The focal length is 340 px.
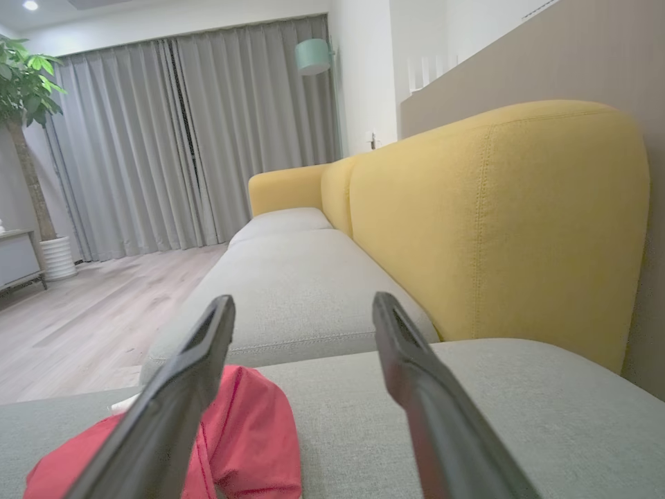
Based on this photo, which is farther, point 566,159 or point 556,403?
point 566,159

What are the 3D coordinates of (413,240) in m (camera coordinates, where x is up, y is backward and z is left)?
(0.020, -0.778, -0.176)

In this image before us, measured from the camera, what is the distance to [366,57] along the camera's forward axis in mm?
2221

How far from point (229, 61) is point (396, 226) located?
3.242 meters

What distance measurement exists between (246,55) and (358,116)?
1534mm

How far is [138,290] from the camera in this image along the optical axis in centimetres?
219.3

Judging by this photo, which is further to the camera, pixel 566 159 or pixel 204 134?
pixel 204 134

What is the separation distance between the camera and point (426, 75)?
1.728 m

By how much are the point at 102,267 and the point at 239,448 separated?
3.617m

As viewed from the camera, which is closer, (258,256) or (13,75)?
(258,256)

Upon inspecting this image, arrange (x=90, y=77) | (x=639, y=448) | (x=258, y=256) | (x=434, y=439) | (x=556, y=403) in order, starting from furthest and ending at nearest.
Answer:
(x=90, y=77)
(x=258, y=256)
(x=556, y=403)
(x=639, y=448)
(x=434, y=439)

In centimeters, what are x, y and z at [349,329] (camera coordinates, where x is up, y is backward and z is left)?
(-14.2, -60.1, -3.0)

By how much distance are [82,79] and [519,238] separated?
415.6 centimetres

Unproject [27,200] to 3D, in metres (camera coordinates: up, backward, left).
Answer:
(0.457, -2.829, 2.761)

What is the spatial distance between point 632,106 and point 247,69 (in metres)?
3.436

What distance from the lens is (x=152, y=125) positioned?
336.1 cm

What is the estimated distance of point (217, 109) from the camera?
3.419 metres

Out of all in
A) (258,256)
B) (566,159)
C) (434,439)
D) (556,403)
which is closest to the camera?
(434,439)

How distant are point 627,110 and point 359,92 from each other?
6.916 ft

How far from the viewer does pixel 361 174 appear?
1358 millimetres

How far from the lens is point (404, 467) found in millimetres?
259

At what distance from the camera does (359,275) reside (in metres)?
0.832

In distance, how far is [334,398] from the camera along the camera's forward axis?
0.350m
